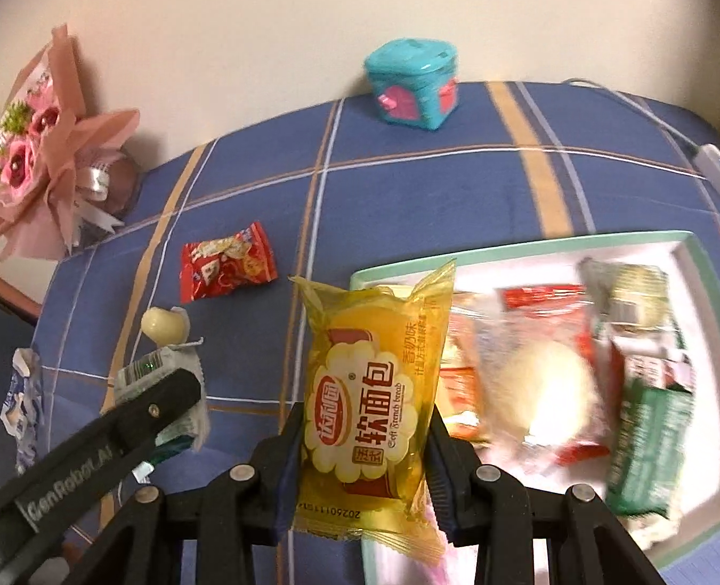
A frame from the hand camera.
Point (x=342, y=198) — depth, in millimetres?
Maybe 287 mm.
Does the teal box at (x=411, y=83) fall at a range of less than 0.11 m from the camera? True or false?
false
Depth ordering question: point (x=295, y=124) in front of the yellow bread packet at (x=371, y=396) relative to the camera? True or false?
false
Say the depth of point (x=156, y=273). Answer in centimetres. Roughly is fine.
It's 32 cm away.
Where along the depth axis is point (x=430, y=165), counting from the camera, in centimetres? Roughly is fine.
It's 28 cm away.
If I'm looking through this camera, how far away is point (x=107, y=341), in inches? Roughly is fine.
Roughly 12 in.
